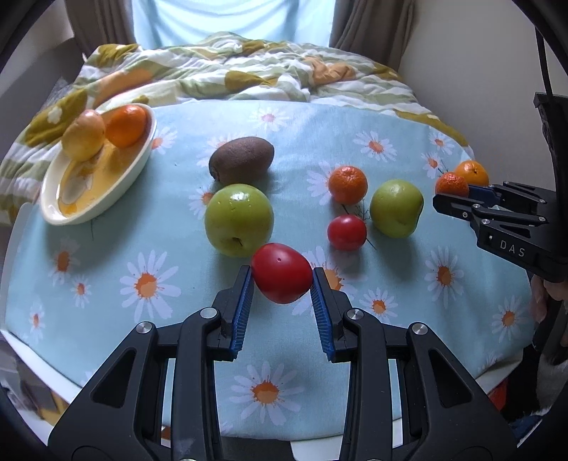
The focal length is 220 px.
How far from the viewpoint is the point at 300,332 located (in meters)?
0.150

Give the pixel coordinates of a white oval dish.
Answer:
(57, 209)

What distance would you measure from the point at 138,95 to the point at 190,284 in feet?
2.372

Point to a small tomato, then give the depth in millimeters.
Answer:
[346, 232], 170 millimeters

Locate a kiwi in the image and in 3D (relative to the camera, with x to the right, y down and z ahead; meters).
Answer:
[241,160], at (-0.036, -0.050, 0.186)

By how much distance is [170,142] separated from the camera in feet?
0.784

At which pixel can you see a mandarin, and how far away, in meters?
[347, 184], 0.186 meters

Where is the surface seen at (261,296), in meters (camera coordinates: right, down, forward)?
(-0.017, 0.062, 0.163)

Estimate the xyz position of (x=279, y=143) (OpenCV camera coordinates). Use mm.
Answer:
(-4, -87, 246)

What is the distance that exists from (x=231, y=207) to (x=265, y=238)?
0.033 m

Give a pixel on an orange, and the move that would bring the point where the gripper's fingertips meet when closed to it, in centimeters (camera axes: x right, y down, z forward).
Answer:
[126,125], offset (-18.6, -14.5, 6.4)

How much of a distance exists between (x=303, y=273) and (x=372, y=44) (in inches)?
58.58

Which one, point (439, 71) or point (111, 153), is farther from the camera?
point (439, 71)

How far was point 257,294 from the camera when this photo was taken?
163 mm

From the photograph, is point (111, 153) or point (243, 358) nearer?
point (243, 358)

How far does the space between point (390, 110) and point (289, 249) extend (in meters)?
0.660

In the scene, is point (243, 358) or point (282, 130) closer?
point (243, 358)

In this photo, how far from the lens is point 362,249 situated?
0.618 feet

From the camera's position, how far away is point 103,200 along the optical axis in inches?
6.10

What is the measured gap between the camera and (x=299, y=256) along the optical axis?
0.364 ft

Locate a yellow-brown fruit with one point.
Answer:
(83, 135)

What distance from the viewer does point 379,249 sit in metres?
0.189

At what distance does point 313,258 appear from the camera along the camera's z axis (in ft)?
0.595
